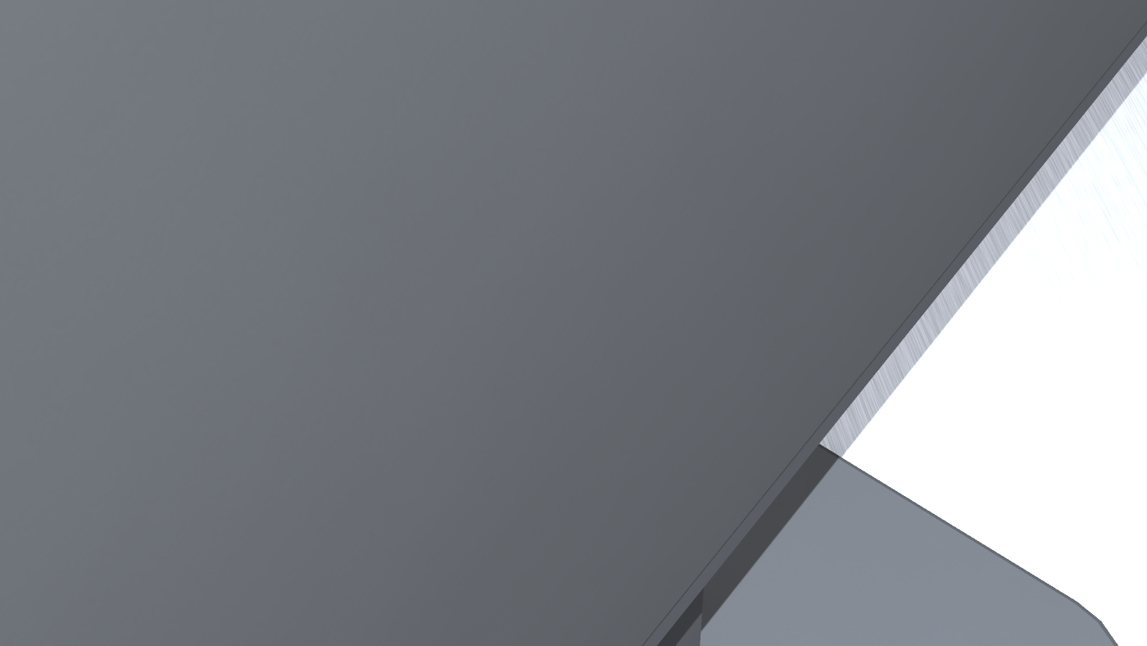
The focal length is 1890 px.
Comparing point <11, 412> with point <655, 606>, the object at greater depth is point <655, 606>.
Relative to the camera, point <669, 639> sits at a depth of 44 cm.
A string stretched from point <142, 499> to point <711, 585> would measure 33 cm.
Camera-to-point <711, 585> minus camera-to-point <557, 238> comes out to 26 cm.
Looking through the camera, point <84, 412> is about 18 cm away.
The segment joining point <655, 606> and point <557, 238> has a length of 15 cm.
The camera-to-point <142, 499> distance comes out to 19 cm.
